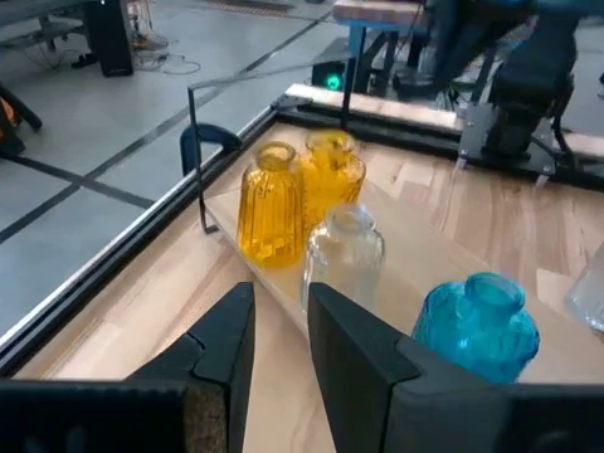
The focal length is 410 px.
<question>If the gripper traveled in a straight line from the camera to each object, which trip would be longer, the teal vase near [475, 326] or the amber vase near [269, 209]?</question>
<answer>the amber vase</answer>
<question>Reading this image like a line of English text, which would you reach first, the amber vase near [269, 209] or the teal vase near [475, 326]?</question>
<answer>the amber vase</answer>
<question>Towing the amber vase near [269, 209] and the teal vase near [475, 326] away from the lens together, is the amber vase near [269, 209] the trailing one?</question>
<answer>no</answer>
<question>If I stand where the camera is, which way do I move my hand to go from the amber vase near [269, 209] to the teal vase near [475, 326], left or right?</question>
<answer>right</answer>
